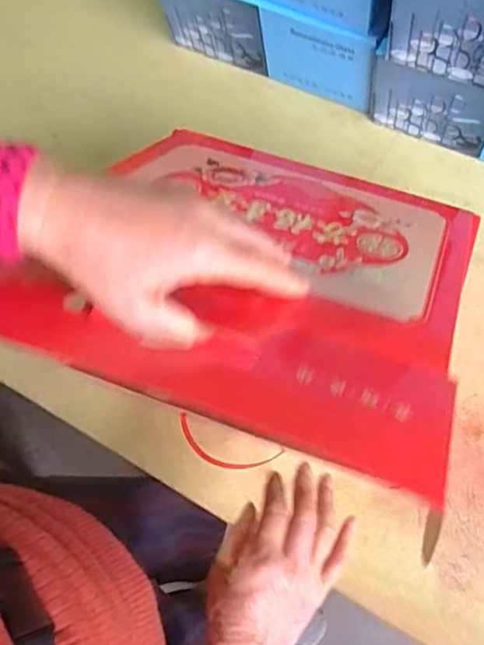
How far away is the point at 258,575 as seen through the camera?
38.6 cm

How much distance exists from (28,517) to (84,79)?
26.05 inches

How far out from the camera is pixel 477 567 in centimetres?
51.5

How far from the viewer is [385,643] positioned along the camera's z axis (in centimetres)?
108.6

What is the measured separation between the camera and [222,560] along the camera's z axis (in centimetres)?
41.8

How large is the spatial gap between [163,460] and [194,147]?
33.0cm

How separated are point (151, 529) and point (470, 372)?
396 mm

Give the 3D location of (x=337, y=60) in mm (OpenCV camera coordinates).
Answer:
(119, -312, 645)

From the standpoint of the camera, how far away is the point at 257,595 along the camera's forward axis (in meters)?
0.386

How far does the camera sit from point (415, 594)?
0.521 meters

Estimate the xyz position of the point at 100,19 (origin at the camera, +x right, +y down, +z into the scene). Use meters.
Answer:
(-0.194, -0.436, 0.827)

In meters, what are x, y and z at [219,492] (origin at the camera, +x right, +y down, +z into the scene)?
(-0.019, 0.181, 0.582)

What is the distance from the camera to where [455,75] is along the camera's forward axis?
0.559 meters

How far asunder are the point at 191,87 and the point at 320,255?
1.503 feet

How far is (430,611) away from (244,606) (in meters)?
0.243

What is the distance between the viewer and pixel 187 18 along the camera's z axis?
2.358 ft

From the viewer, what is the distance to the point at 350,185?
1.705ft
